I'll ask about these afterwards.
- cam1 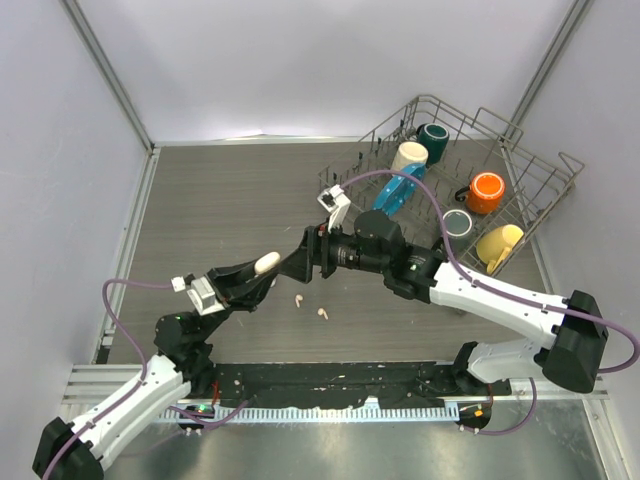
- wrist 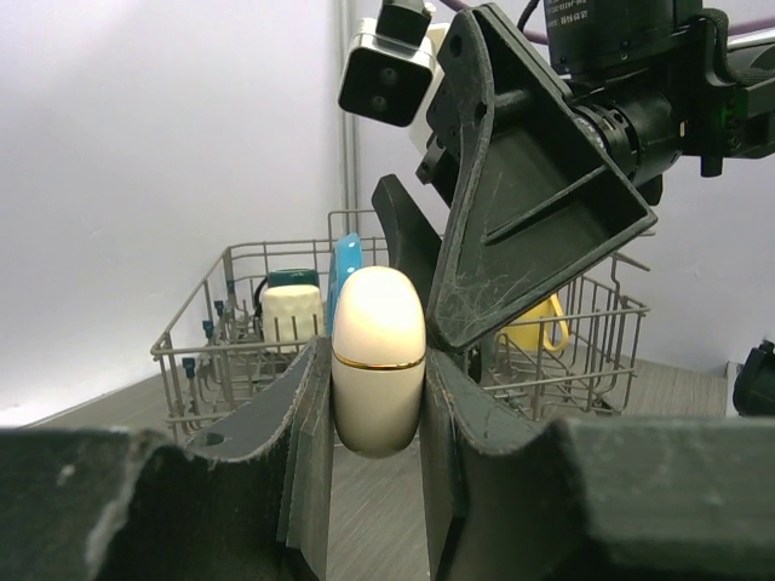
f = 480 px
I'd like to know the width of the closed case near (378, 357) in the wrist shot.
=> Roughly 0.8 inches.
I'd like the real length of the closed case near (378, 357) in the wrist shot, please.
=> Roughly 1.8 inches.
